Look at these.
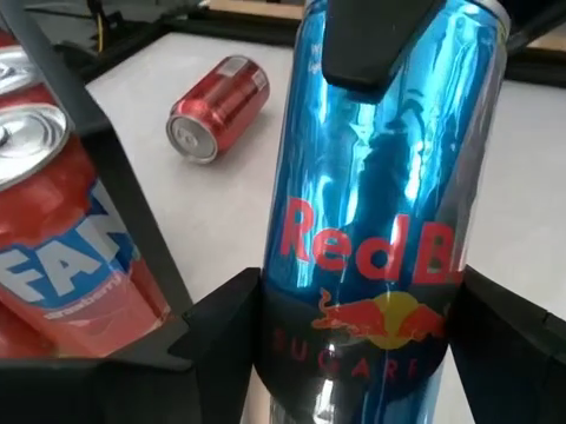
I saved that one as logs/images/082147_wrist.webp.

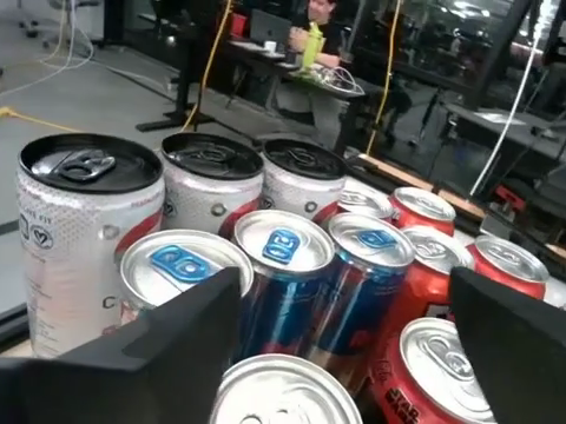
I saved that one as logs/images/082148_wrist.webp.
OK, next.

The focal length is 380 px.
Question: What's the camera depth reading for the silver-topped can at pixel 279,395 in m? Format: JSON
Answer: {"estimate_m": 0.134}

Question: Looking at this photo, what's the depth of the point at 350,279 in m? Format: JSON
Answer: {"estimate_m": 0.205}

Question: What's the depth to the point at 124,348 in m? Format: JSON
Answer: {"estimate_m": 0.062}

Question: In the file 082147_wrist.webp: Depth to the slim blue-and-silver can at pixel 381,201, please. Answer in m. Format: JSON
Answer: {"estimate_m": 0.072}

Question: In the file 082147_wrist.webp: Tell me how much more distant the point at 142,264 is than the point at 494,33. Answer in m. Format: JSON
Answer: {"estimate_m": 0.114}

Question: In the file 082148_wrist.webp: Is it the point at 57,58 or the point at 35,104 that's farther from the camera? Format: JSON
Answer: {"estimate": "point at 57,58"}

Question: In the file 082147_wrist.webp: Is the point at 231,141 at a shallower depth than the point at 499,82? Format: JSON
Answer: {"estimate": false}

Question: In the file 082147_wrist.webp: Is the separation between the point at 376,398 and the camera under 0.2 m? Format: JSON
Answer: {"estimate": true}

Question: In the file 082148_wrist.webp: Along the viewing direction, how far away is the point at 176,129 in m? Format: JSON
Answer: {"estimate_m": 2.881}

